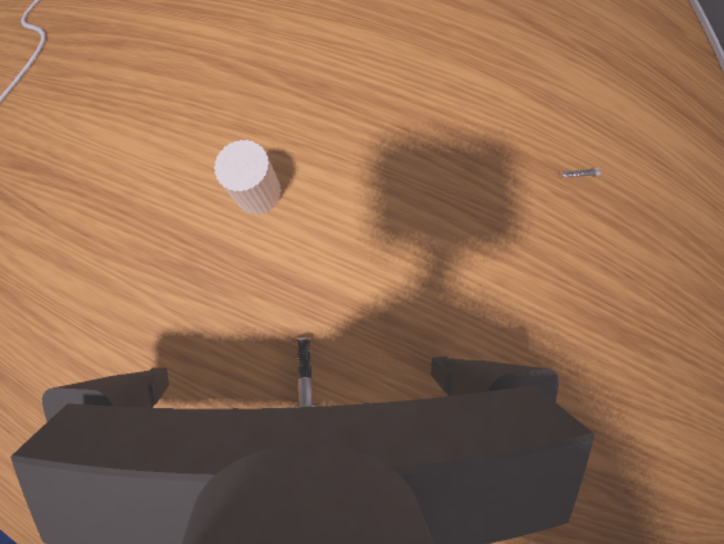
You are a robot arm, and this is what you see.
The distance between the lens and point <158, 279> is 16.7 centimeters.
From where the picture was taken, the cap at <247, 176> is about 14.2 centimeters away.
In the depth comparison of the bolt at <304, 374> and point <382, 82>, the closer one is the bolt at <304, 374>.
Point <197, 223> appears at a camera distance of 17.1 centimeters.
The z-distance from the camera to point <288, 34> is 18.6 centimeters.
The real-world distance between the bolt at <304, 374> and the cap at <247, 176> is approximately 7.6 centimeters.
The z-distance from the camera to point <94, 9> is 18.5 centimeters.
